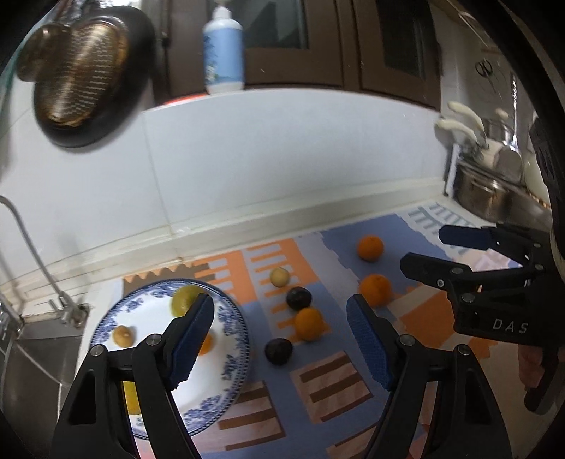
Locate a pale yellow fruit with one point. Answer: column 280, row 277
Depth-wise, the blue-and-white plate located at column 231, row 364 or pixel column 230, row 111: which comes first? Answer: the blue-and-white plate located at column 231, row 364
